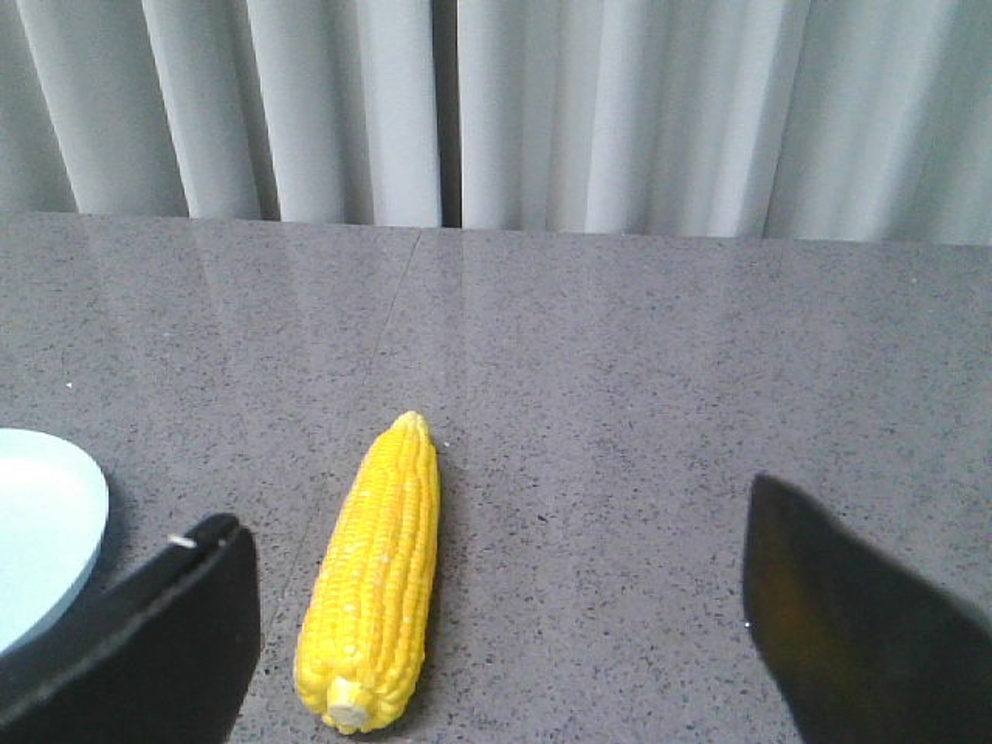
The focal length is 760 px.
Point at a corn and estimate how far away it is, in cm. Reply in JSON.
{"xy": [360, 650], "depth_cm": 29.3}
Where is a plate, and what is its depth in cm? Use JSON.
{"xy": [53, 487], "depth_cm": 41.7}
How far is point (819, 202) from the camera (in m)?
0.69
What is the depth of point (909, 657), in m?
0.08
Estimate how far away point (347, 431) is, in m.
0.47
